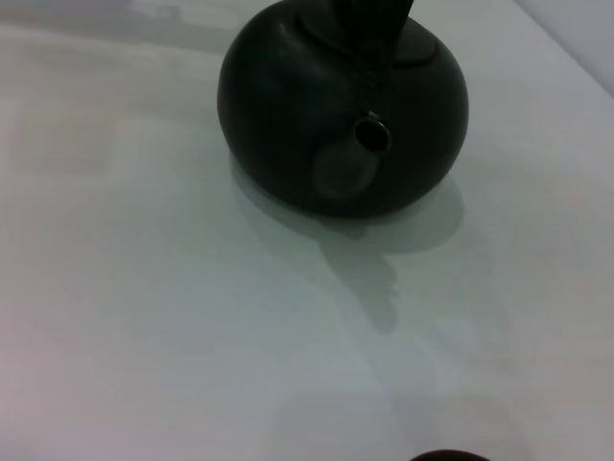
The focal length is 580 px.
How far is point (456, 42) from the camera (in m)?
0.525
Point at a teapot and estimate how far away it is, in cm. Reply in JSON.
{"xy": [289, 107], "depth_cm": 25.6}
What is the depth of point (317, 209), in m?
0.285
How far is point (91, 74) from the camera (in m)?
0.346
